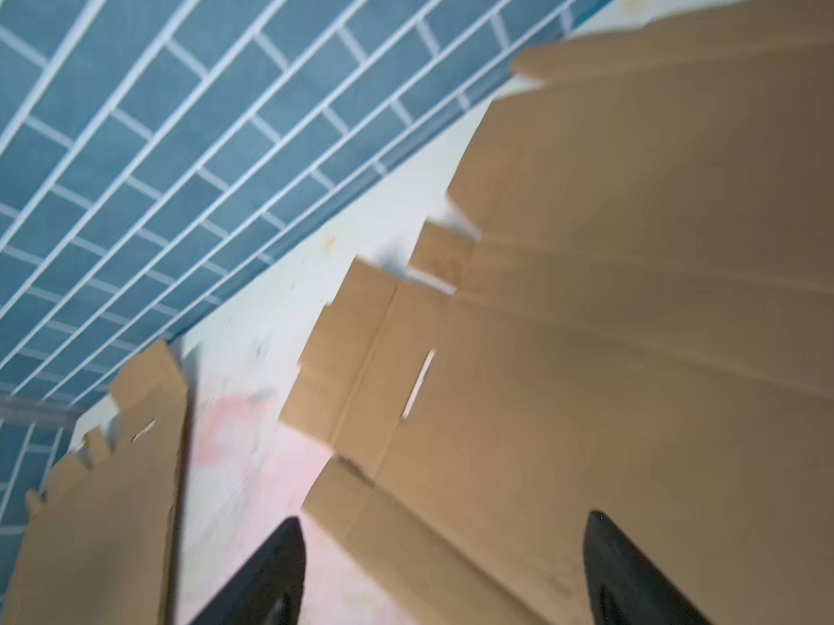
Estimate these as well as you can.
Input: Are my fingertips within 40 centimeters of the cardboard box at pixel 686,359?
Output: yes
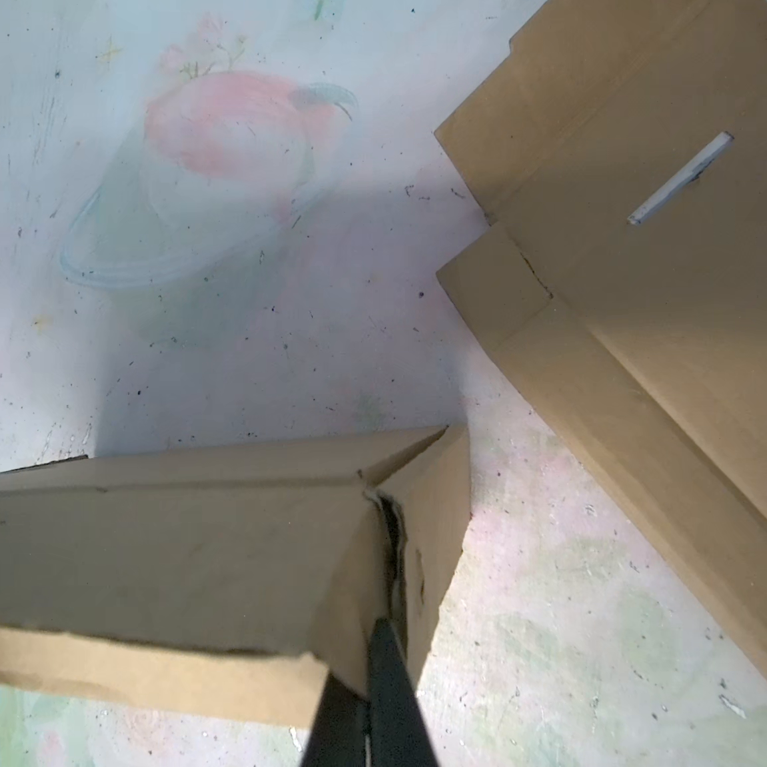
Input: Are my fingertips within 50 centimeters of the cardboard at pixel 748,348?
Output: yes
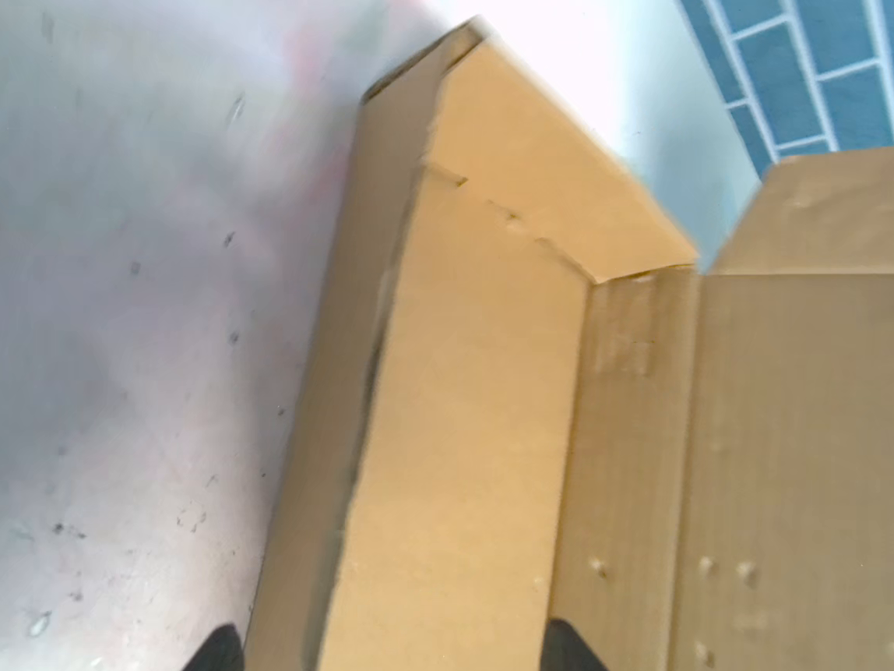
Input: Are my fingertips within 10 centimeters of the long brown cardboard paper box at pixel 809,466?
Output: no
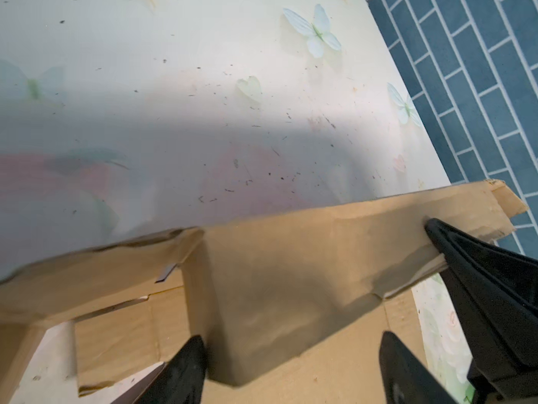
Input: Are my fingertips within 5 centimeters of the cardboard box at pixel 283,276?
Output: yes
